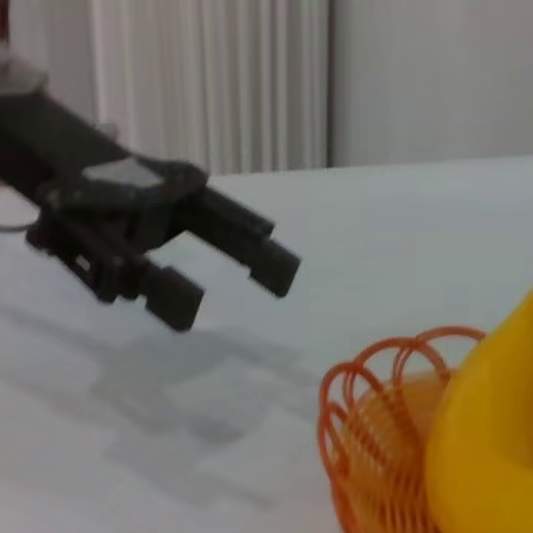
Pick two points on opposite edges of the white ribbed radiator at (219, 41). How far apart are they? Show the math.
Actual size ≈ 41.5 cm
Opposite edges: (95, 41), (327, 41)
Size in the image = 327 - 95 = 232 px
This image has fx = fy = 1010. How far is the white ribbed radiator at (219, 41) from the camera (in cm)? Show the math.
Distance = focal length * actual size / size in the image = 1010 * 41.5 / 232 = 180.7 cm
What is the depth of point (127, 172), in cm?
39.1
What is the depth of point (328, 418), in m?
0.341
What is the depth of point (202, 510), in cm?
36.0
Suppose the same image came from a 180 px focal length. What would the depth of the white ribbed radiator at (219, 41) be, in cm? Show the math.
Distance = focal length * actual size / size in the image = 180 * 41.5 / 232 = 32.2 cm
